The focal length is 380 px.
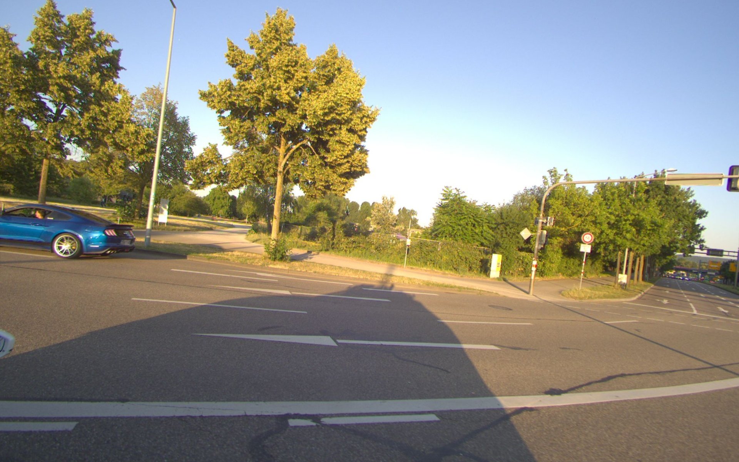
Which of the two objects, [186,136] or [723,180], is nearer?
[723,180]

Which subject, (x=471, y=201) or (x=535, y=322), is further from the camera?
(x=471, y=201)

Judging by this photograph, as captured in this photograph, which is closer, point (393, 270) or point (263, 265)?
point (263, 265)

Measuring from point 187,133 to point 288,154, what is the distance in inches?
444

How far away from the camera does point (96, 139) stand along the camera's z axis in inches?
666

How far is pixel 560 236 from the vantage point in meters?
33.2

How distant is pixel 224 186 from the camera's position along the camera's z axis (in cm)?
1658

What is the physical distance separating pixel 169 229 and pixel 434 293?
20.4m

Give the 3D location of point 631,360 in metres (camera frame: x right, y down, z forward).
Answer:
(4.96, 2.18, 7.24)

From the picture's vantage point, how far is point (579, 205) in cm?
2870

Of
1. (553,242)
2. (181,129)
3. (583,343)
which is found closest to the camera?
(583,343)

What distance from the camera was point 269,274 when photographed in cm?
1317

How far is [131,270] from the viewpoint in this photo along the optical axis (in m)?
9.82

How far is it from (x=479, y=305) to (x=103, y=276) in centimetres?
1047

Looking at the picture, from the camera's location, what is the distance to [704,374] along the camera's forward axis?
6.81 meters

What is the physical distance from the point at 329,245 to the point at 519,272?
15.4 meters

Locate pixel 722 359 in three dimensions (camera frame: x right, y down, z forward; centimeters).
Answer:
(783, 253, 846)

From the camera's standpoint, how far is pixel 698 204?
48273 millimetres

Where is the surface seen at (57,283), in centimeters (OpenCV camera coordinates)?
(-587, 76, 712)

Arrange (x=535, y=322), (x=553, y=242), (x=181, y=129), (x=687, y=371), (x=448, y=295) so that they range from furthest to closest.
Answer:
(x=553, y=242) → (x=181, y=129) → (x=448, y=295) → (x=535, y=322) → (x=687, y=371)

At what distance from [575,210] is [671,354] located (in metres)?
22.8

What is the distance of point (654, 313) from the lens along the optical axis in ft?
56.0

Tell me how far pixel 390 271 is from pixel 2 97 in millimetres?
17316
